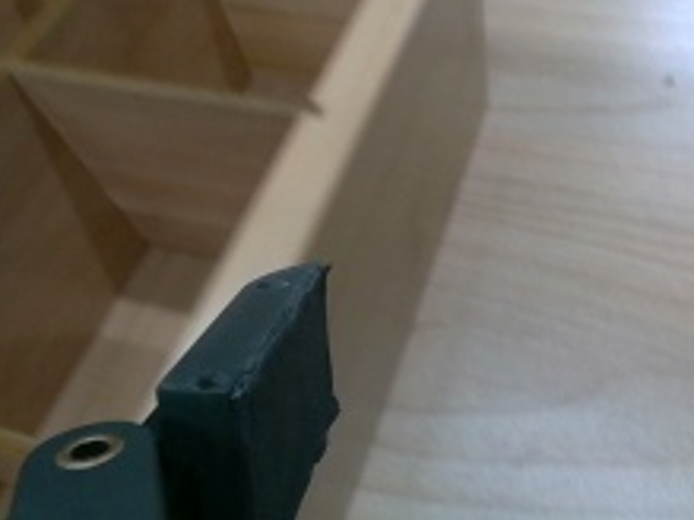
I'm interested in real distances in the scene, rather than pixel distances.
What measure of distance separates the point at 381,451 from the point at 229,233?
6.7 cm

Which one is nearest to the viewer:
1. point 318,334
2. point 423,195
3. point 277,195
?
point 318,334

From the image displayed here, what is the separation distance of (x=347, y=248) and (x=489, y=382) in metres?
0.06

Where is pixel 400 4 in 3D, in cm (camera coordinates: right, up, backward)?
(1.2, 5.3, -14.3)

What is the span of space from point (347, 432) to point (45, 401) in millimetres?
80

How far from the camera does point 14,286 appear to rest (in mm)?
171

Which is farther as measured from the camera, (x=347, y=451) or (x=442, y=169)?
(x=442, y=169)

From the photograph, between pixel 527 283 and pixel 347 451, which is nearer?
pixel 347 451

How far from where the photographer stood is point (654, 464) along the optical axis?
0.15 meters

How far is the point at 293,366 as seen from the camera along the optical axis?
81 mm

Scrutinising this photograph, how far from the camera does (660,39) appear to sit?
0.738ft

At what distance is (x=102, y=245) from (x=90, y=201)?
13mm

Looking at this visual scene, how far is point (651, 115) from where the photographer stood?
0.21 meters

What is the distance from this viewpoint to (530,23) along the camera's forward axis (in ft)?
0.79

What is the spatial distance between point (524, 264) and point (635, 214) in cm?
3.7

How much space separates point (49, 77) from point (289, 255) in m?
0.07

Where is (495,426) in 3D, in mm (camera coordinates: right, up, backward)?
(37, -41, -165)

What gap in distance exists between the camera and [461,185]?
0.21 metres

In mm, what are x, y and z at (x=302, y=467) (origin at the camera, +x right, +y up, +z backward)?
(-5, -24, -83)

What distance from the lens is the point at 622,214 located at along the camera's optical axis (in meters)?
0.19

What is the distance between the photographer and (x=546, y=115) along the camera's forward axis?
0.22m

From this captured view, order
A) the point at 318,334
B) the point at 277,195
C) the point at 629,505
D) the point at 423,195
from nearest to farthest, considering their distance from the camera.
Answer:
the point at 318,334 → the point at 277,195 → the point at 629,505 → the point at 423,195
